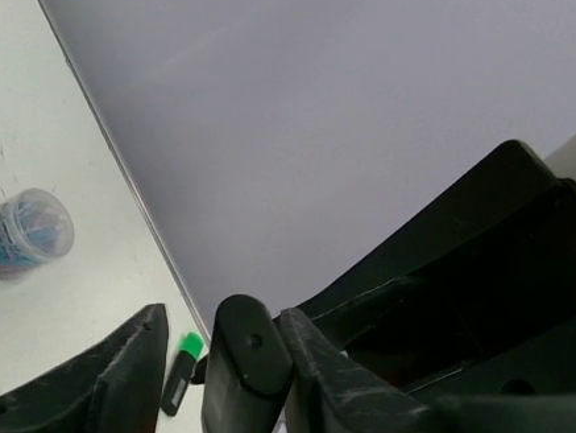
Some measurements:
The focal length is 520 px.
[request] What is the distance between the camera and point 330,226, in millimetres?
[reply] About 643 millimetres
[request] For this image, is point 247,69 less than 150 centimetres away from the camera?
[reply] Yes
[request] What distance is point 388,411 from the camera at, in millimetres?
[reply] About 74 millimetres
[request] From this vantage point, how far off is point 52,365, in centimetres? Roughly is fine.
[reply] About 40 centimetres
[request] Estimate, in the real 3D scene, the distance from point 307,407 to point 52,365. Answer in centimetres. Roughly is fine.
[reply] About 39 centimetres
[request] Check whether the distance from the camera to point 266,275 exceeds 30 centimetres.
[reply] Yes
